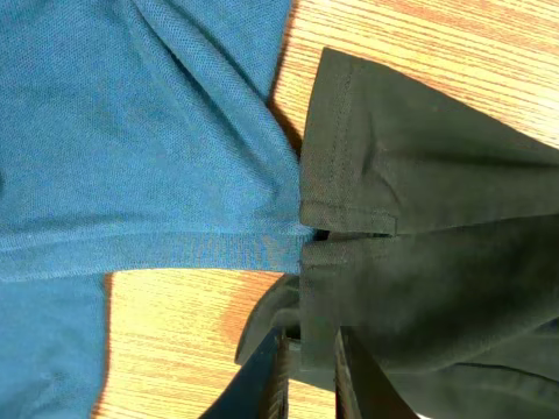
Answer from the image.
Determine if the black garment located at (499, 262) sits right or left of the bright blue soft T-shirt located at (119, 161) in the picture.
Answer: Right.
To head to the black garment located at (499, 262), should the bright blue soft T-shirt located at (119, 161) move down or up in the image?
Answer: Down.
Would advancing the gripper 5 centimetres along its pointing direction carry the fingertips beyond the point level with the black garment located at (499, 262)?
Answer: No.
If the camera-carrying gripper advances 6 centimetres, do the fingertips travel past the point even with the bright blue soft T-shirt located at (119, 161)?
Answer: No.
